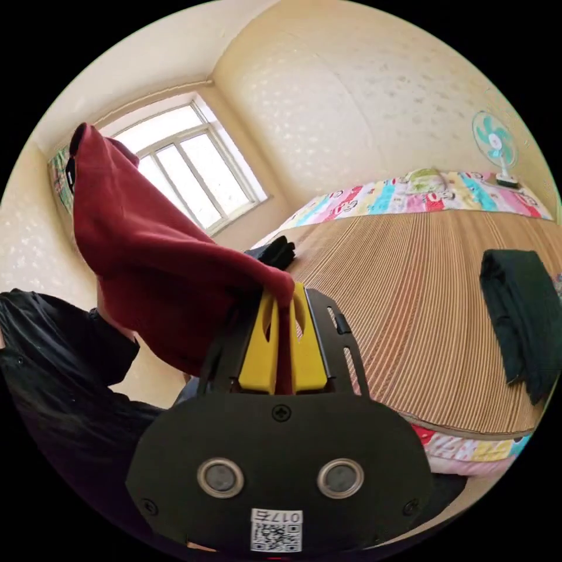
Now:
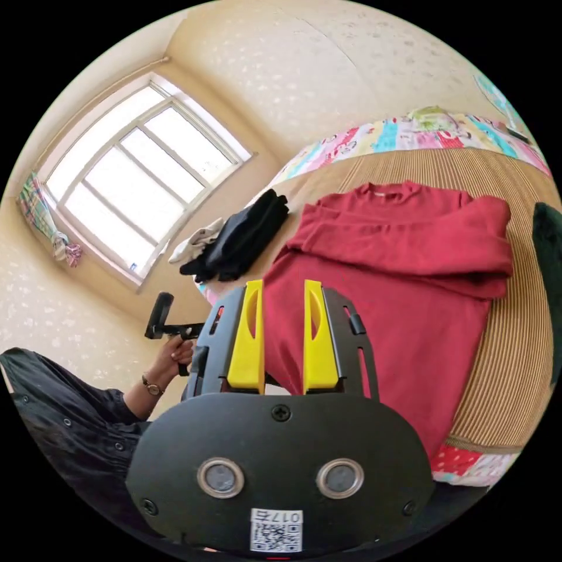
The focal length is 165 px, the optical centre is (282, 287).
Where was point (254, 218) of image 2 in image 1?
[268, 256]
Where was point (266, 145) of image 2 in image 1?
[281, 190]
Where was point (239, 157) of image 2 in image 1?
[256, 197]
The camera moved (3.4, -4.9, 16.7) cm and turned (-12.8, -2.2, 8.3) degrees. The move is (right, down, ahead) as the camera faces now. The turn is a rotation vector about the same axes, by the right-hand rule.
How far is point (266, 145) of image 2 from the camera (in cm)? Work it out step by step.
In image 1: (281, 190)
Lens distortion: too large to triangulate
Depth ≈ 157.5 cm
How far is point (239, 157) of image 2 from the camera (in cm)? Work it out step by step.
In image 1: (256, 197)
Lens distortion: too large to triangulate
Depth ≈ 152.0 cm
